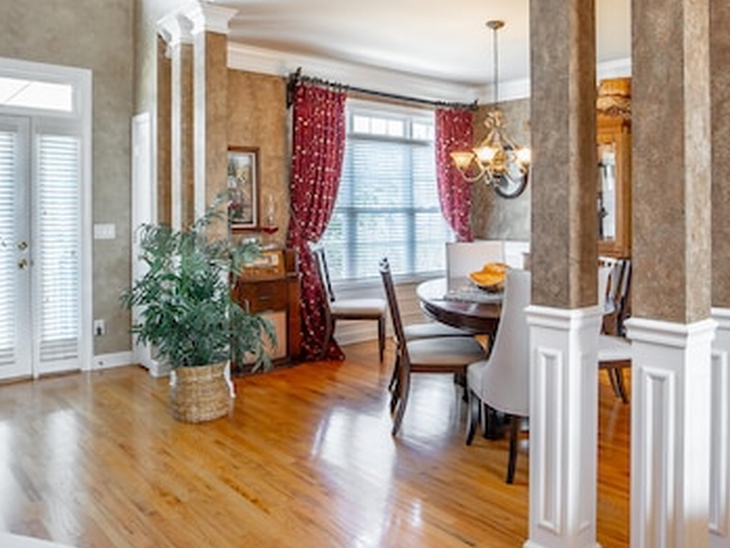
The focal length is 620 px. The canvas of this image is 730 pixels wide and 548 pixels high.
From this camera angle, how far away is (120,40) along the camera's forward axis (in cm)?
539

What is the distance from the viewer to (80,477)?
3.33 metres

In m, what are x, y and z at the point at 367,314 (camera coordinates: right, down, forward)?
(0.04, 0.33, 5.41)

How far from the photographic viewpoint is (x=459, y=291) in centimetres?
415

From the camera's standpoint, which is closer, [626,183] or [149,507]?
[149,507]

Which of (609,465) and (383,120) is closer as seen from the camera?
(609,465)

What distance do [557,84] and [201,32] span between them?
3225mm

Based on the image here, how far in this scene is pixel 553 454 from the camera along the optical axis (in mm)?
2177

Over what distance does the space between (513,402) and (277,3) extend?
3.12 m

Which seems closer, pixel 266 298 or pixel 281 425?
pixel 281 425

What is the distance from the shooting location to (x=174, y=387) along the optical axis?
4114mm

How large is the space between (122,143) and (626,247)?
459 cm

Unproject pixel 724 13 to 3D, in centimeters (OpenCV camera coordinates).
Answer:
(125, -90, 197)

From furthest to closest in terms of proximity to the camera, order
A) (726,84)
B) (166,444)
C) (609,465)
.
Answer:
(166,444)
(609,465)
(726,84)

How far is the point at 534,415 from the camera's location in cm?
223

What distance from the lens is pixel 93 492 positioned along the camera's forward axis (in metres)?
3.15

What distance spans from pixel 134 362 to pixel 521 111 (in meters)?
4.54

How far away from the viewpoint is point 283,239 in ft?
18.9

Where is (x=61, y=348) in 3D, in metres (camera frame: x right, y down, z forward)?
(-2.42, 0.57, 5.42)

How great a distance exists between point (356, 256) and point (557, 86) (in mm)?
4446

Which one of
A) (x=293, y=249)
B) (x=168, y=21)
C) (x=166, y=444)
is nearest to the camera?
(x=166, y=444)

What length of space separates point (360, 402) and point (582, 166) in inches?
107

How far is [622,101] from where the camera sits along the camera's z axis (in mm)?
5339
